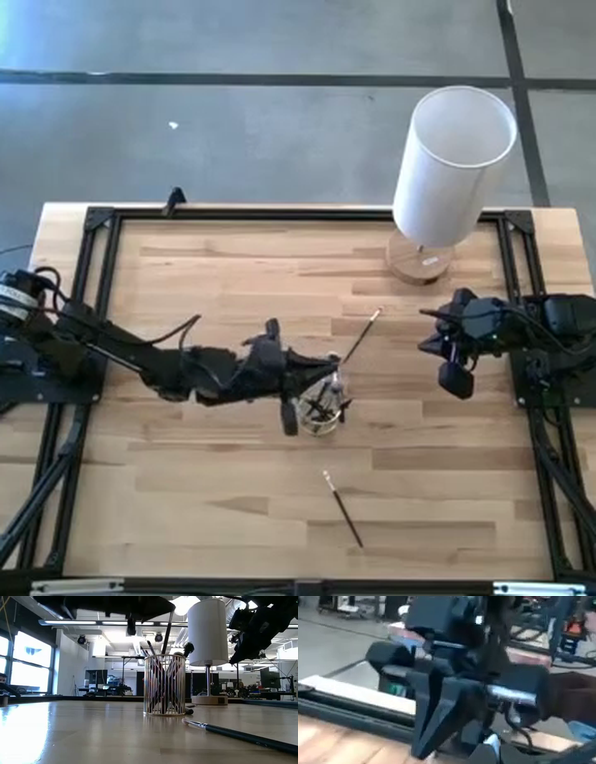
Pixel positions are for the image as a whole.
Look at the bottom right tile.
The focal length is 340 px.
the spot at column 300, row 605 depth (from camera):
16.8 ft.
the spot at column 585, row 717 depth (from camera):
5.7 ft.
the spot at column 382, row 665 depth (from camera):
1.2 ft.
